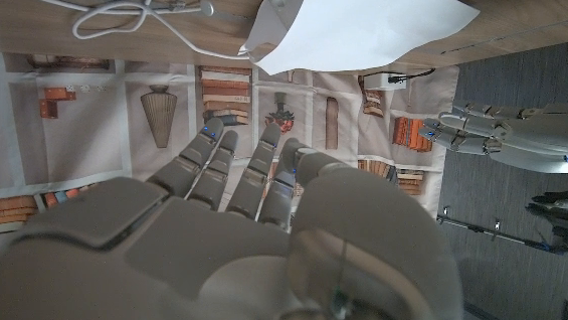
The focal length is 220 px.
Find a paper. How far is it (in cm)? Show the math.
Location: (372, 15)
Opposite edges: (254, 24), (477, 14)
Span in pixels = √((477 - 254)² + (24 - 14)²) = 223 px
True span ≈ 29.6 cm
Depth = focal length × true span / span in pixels = 220 × 29.6 / 223 = 29.2 cm
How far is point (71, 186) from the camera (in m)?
0.473
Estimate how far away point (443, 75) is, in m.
0.875
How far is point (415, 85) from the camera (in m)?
0.920
